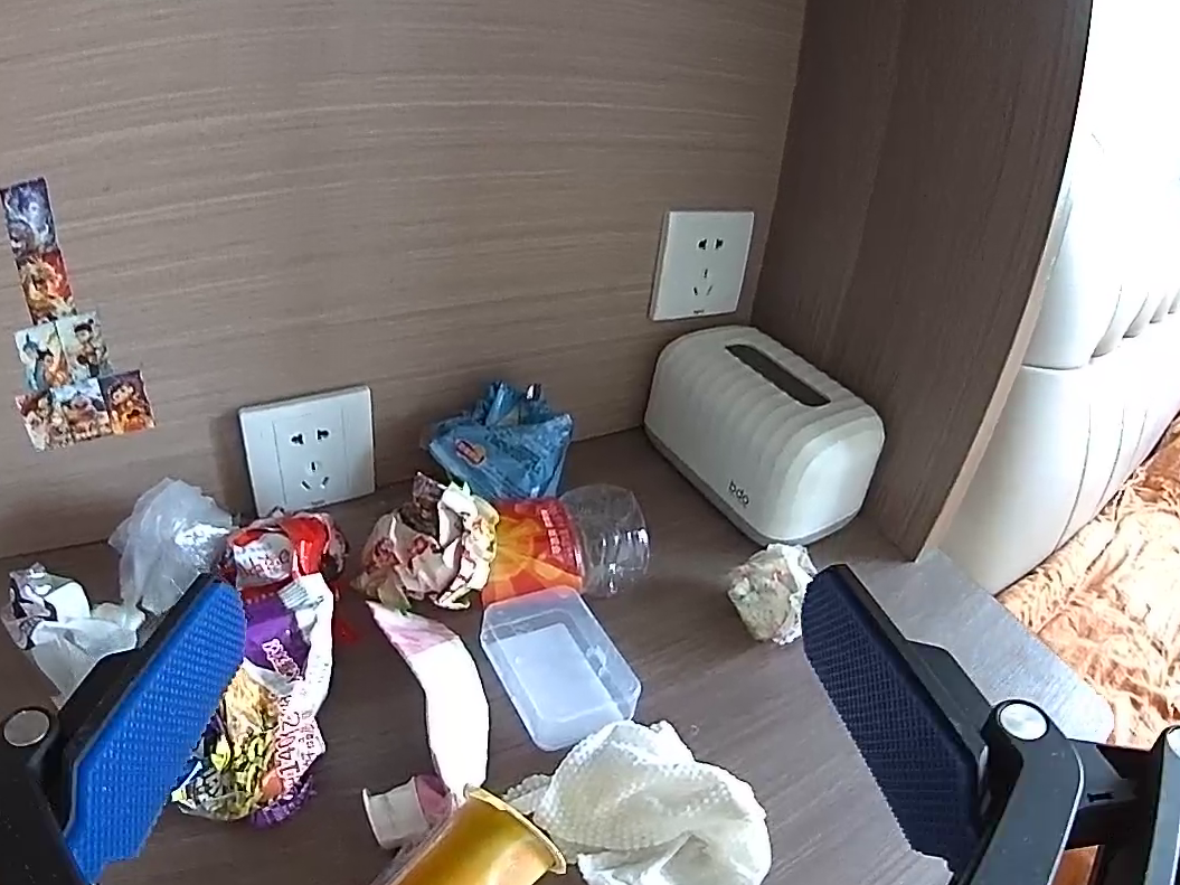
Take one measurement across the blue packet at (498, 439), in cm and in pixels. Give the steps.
Real span: about 8.7 cm
Edge pixels: (431, 427), (566, 452)
Apparent span = sqrt((566 - 431)^2 + (452 - 427)^2) = 137 px
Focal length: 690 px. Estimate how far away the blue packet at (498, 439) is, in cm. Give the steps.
Depth = focal length * real span / apparent span = 690 * 8.7 / 137 = 43.8 cm
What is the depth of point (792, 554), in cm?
38.3
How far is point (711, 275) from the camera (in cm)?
50.7
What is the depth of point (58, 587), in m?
0.283
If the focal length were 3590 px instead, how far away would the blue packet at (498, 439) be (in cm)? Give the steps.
Depth = focal length * real span / apparent span = 3590 * 8.7 / 137 = 228.0 cm
